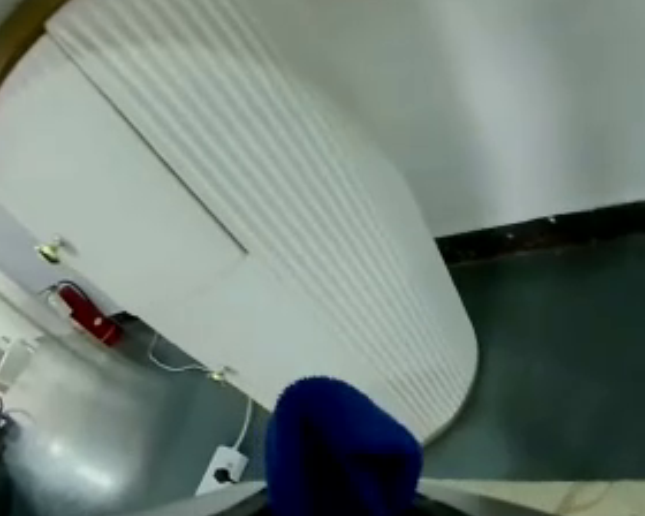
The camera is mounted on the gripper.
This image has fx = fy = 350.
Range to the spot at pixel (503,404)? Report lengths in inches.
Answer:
Somewhere near 21.0 inches.
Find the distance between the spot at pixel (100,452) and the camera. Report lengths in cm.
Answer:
Roughly 113.2 centimetres from the viewpoint.
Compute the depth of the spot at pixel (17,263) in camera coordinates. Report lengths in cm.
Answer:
191.5 centimetres.
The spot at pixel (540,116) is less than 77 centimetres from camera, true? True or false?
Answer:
true
